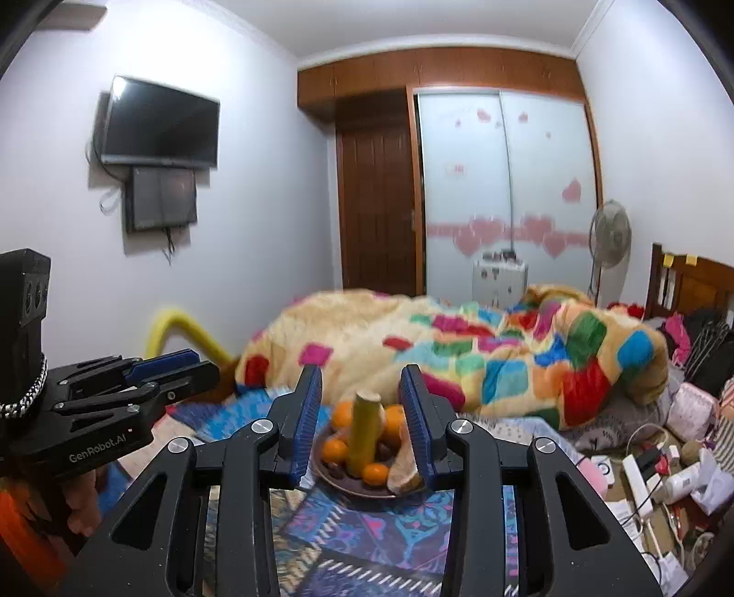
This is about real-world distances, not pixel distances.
Prompt: How far off is the spot at pixel (406,175) from the spot at pixel (269,250)?
Response: 155cm

Prompt: which is deeper the spot at pixel (262,463) or the spot at pixel (464,166)
Response: The spot at pixel (464,166)

Prompt: Report the depth difference of the spot at pixel (406,175) with respect to the spot at pixel (286,95).
Response: 67cm

